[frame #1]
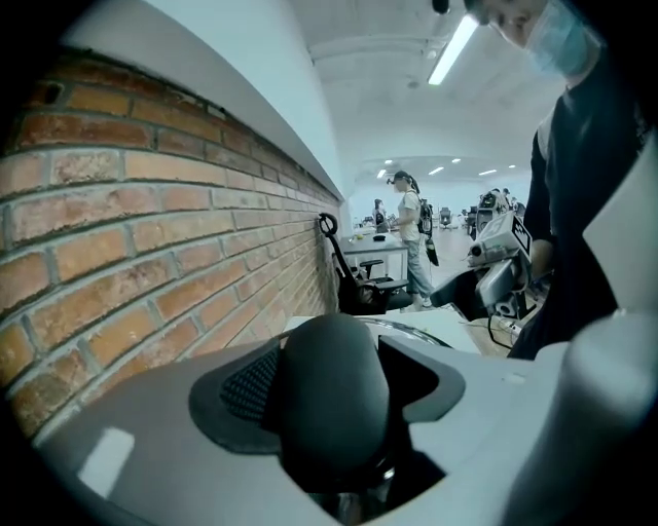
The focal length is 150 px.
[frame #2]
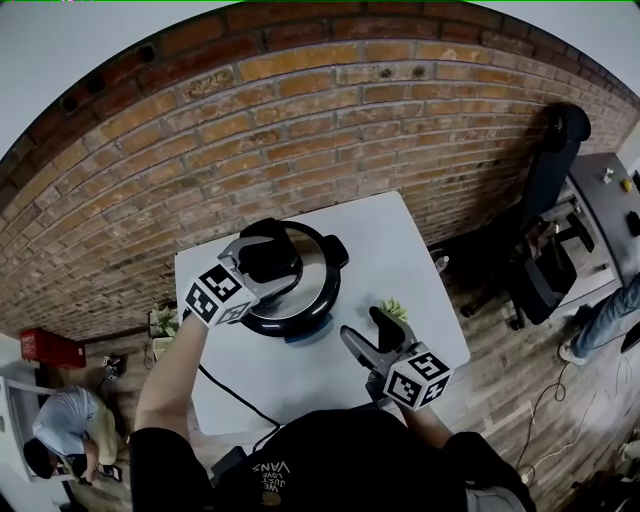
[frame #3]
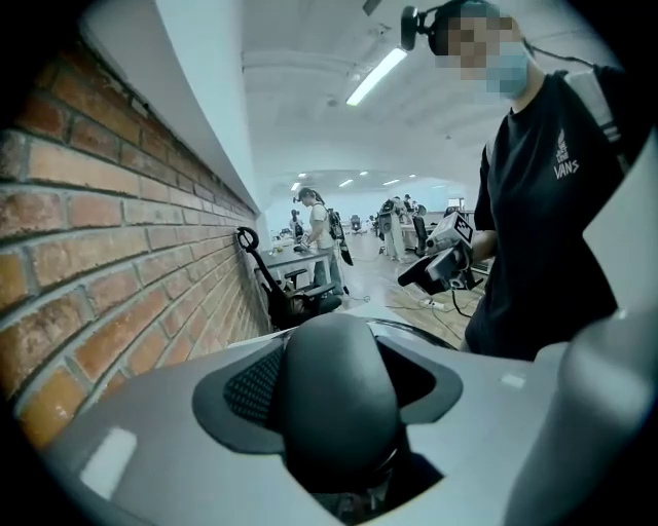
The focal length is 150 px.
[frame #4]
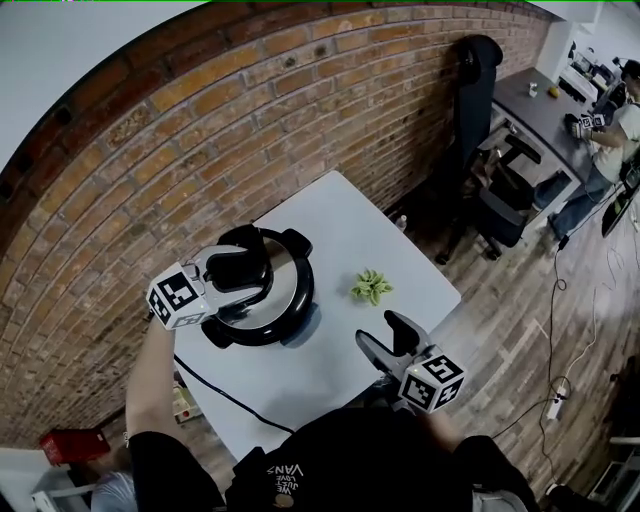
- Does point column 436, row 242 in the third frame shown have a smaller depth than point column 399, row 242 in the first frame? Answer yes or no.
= Yes
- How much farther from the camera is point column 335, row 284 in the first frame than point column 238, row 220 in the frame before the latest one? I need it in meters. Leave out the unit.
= 0.43
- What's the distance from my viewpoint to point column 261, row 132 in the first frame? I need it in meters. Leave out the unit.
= 0.39
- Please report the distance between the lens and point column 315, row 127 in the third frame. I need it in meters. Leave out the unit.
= 2.40
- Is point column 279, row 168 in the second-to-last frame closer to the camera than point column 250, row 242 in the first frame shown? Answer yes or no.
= No
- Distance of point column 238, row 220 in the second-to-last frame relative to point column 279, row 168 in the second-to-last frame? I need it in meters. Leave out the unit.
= 1.91
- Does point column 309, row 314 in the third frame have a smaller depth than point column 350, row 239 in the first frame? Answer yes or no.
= Yes
